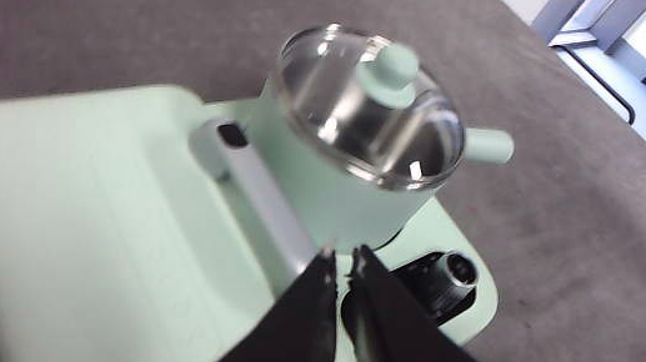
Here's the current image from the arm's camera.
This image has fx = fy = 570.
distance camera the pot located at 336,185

About 37.2 centimeters

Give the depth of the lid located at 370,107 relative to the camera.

About 40.1 centimeters

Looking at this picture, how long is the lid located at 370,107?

About 15.2 centimeters

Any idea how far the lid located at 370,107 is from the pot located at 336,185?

About 6.4 centimeters

